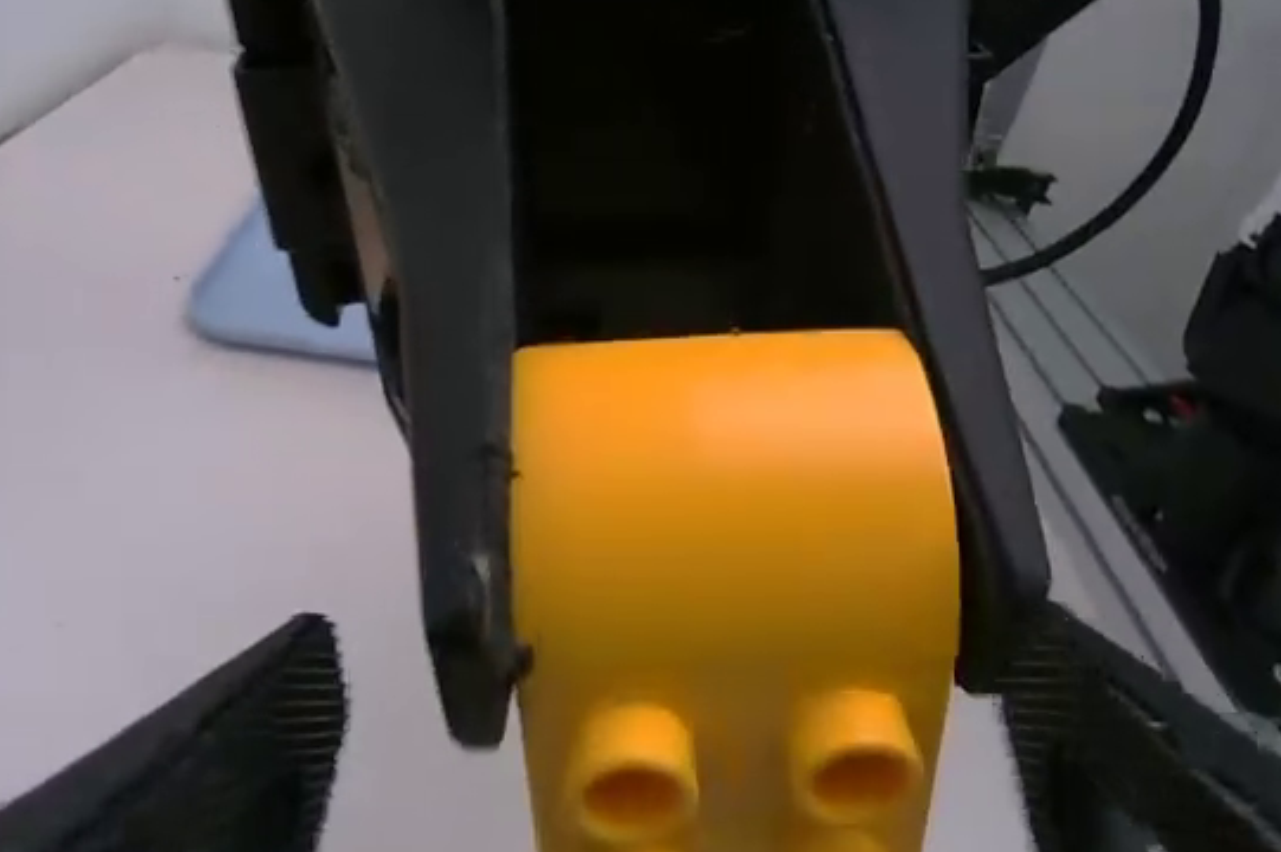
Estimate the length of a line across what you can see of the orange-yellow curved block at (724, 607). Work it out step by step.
True size: about 3.1 cm
Endpoints: (515, 607), (957, 607)
Size in the image = 957 - 515 = 442 px
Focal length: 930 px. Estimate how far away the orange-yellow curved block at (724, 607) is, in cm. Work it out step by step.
Depth = focal length * true size / size in the image = 930 * 3.1 / 442 = 6.5 cm
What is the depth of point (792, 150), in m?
0.111
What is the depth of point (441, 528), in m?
0.062
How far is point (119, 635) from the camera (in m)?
0.339
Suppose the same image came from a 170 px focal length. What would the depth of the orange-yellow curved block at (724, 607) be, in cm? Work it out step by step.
Depth = focal length * true size / size in the image = 170 * 3.1 / 442 = 1.2 cm
